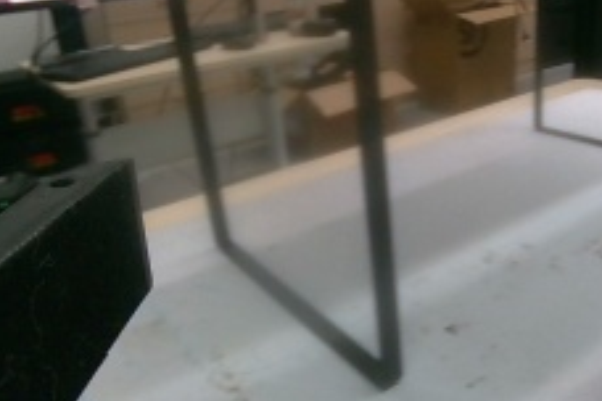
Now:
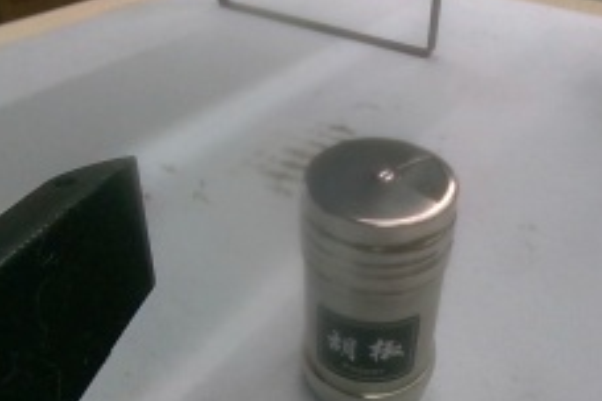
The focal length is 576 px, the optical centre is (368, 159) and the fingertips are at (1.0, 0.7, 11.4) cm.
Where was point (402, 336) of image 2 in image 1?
out of view
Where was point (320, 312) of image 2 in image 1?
out of view
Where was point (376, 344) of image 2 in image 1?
out of view
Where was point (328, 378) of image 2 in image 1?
out of view
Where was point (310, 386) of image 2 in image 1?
out of view
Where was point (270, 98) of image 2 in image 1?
[594, 203]
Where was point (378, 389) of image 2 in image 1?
out of view
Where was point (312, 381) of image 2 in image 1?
out of view
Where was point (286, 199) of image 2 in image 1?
out of view
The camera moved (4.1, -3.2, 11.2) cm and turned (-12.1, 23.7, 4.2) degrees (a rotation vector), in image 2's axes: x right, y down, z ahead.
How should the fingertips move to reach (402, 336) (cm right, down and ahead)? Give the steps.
In image 1: out of view, so can't triangulate
Depth by eye ≈ 15.5 cm
Right of the camera = (x − centre x) × depth ÷ focal length = (402 − 368) × 15.5 ÷ 576 = 0.9 cm
Down from the camera = (y − centre y) × depth ÷ focal length = (336 − 159) × 15.5 ÷ 576 = 4.8 cm
From the fingertips = (right, down, depth) − fingertips = (0.9, 4.8, 15.5) − (1.0, 0.7, 11.4) = (-0.1, 4.1, 4.1) cm
Between the fingers? no
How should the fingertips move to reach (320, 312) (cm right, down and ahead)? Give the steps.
In image 1: out of view, so can't triangulate
Depth by eye ≈ 15.7 cm
Right of the camera = (x − centre x) × depth ÷ focal length = (320 − 368) × 15.7 ÷ 576 = -1.3 cm
Down from the camera = (y − centre y) × depth ÷ focal length = (312 − 159) × 15.7 ÷ 576 = 4.2 cm
From the fingertips = (right, down, depth) − fingertips = (-1.3, 4.2, 15.7) − (1.0, 0.7, 11.4) = (-2.3, 3.5, 4.3) cm
Between the fingers? no
